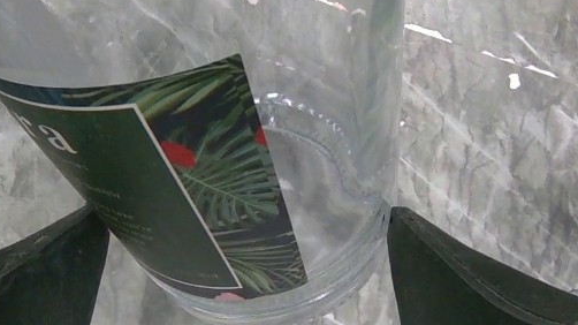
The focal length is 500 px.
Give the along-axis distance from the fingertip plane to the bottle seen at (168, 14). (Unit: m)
approx. 0.080 m
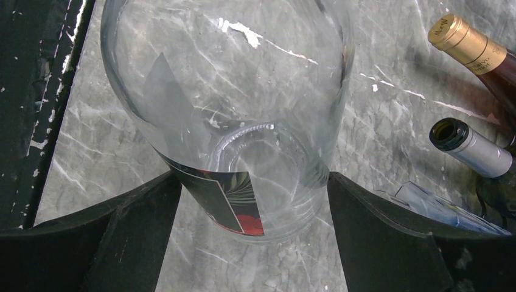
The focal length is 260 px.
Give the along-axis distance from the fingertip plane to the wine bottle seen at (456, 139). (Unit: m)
approx. 0.061 m
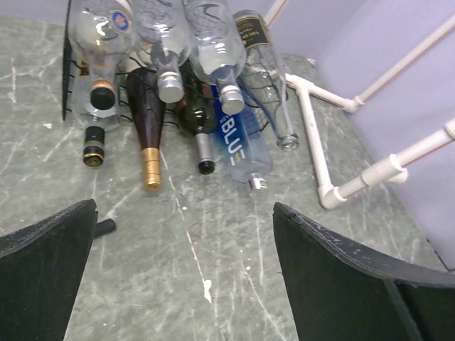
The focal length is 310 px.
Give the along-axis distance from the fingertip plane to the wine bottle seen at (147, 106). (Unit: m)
approx. 0.331 m
